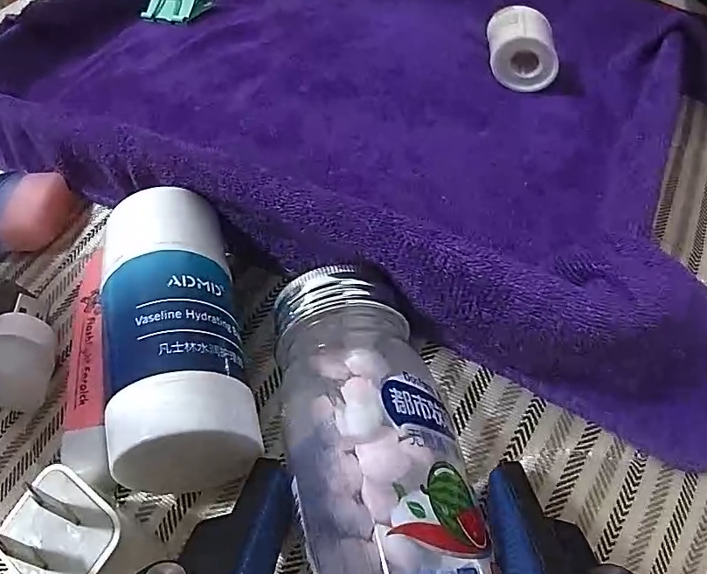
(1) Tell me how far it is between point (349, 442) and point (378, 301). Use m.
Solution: Around 0.036 m.
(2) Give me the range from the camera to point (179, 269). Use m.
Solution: It's about 0.124 m away.
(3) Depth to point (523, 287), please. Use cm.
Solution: Maybe 10.8 cm.
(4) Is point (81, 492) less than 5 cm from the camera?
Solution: Nope
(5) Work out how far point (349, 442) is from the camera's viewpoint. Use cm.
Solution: 10.0 cm.
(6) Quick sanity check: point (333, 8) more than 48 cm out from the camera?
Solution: Nope
